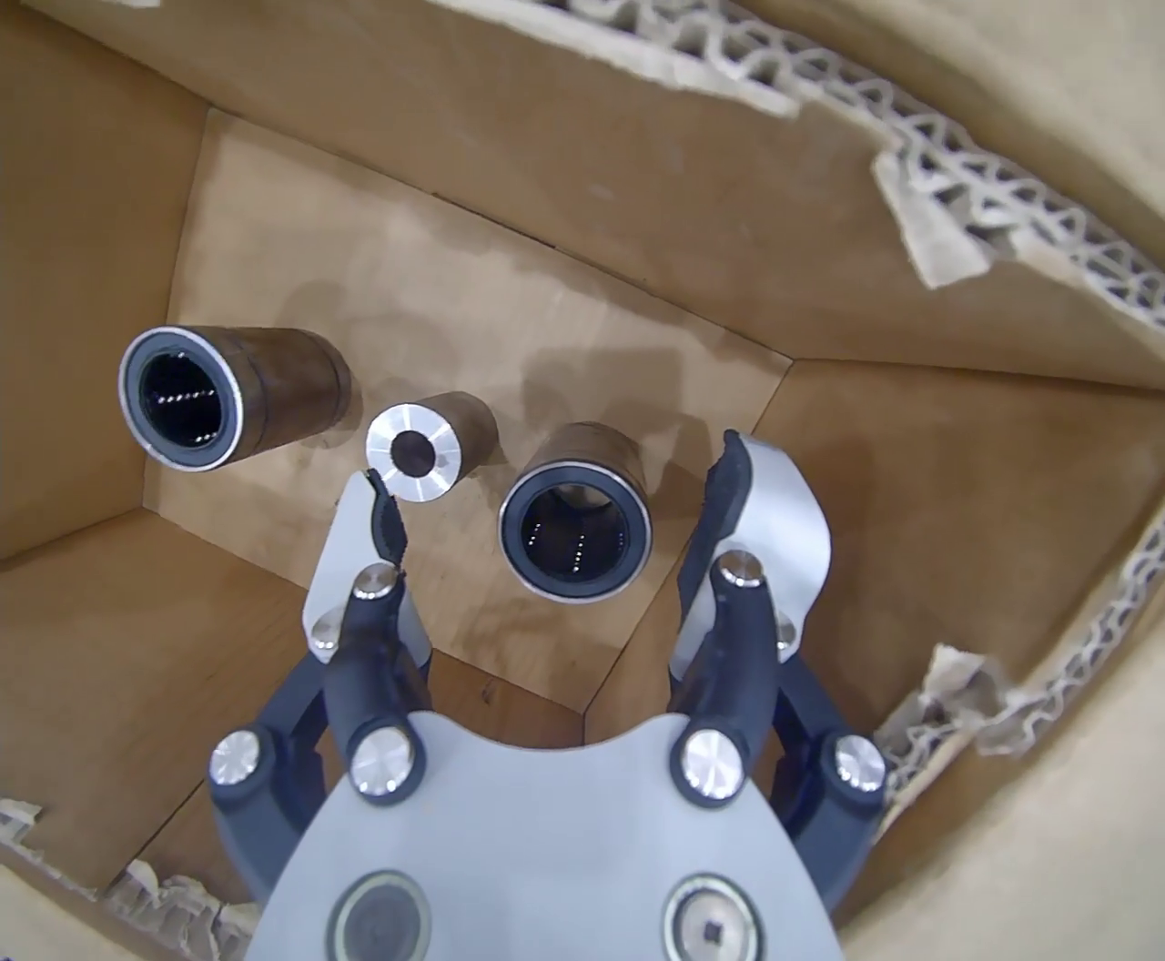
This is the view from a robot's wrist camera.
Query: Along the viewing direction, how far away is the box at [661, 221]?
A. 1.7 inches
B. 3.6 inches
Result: B
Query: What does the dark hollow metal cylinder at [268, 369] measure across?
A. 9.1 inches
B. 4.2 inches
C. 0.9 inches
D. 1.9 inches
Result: D
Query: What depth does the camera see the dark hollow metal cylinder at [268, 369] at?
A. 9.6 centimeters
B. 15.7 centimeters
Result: B
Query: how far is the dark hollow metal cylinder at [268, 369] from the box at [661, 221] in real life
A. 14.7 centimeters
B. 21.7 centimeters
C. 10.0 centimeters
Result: A
